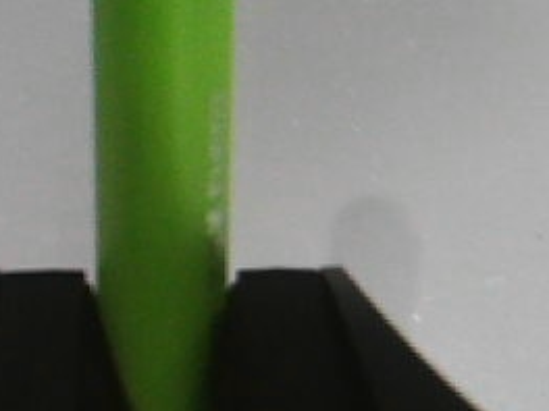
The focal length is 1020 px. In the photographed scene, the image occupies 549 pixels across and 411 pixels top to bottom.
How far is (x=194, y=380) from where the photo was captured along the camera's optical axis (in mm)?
111

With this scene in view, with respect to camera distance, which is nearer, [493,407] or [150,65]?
[150,65]

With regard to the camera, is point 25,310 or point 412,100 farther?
point 412,100

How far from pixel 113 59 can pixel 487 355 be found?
4.93 inches

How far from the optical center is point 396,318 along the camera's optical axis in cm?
20.2

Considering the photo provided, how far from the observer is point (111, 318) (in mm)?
109

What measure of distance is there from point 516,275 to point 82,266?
8.2cm

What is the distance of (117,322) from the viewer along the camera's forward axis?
109 millimetres

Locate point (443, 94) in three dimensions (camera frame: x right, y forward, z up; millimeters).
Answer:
(31, 196, 21)

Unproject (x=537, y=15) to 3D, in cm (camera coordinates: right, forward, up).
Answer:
(4.8, 19.3, 3.5)

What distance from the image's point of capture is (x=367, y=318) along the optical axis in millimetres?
105

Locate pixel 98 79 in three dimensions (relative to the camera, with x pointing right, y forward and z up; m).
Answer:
(-0.018, 0.101, 0.013)

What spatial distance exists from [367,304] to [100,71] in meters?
0.036

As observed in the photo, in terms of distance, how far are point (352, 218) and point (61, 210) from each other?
0.056 m

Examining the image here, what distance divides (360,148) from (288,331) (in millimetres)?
96

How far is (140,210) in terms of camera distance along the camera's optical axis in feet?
0.339

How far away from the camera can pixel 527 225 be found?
20.0cm

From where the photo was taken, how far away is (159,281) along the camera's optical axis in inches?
4.17

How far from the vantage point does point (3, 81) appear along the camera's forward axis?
0.194 meters

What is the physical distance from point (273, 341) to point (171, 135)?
2.2 cm

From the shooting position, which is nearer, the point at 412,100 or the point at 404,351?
the point at 404,351
